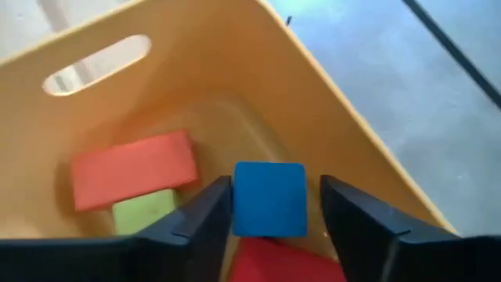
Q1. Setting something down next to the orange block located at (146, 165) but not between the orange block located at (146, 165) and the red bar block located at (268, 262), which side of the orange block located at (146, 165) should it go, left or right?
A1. left

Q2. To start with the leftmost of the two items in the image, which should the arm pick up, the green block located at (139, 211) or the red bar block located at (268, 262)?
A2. the green block

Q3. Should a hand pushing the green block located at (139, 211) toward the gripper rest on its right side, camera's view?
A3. no

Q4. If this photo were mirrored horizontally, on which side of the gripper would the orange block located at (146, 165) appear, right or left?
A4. right

